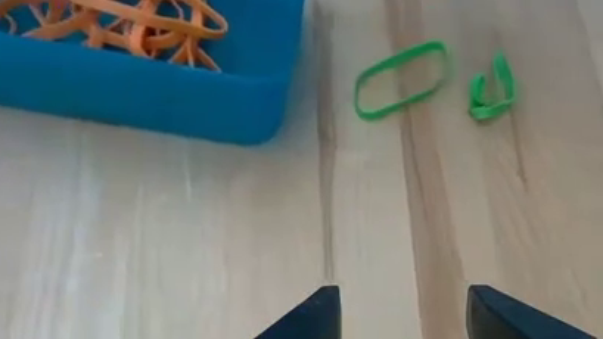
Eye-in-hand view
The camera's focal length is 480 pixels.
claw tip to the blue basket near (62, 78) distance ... 19.3 centimeters
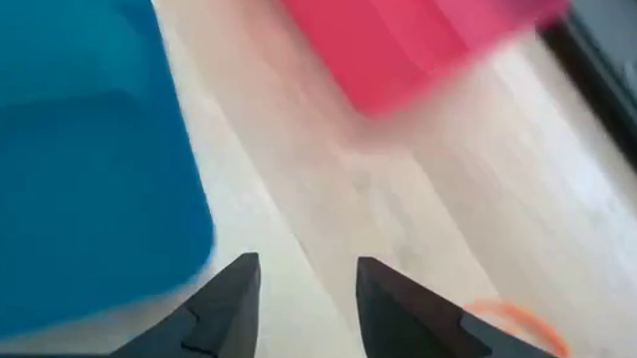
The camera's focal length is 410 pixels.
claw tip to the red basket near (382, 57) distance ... 14.0 centimeters
